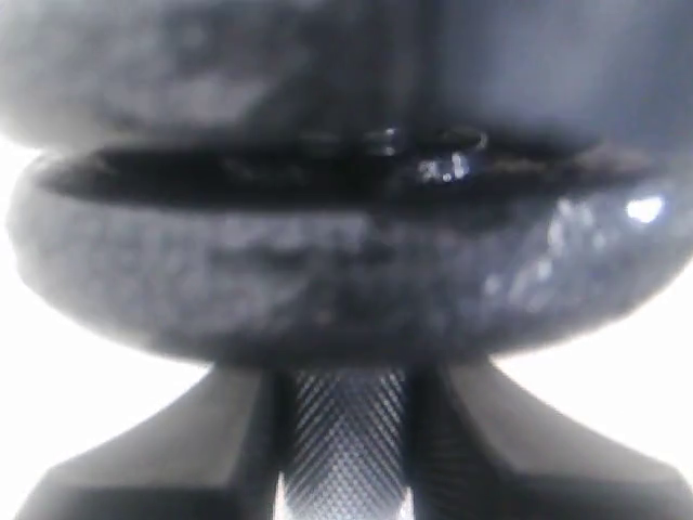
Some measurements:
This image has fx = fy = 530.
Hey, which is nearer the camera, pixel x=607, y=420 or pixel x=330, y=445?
pixel x=330, y=445
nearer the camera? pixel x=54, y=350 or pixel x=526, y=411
pixel x=526, y=411
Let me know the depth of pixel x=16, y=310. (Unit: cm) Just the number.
20.6
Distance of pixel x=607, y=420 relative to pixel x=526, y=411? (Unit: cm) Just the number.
16.6
